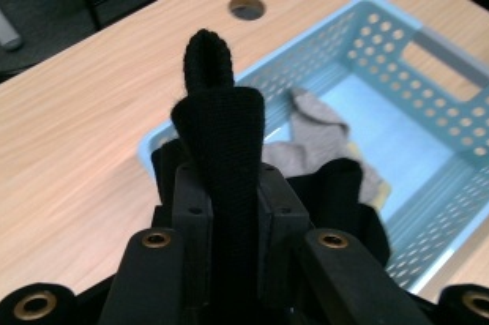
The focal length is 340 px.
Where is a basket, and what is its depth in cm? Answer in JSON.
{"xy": [447, 145], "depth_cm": 36.2}
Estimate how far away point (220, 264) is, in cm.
9.2
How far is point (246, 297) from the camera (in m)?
0.093
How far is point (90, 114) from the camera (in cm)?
37.6
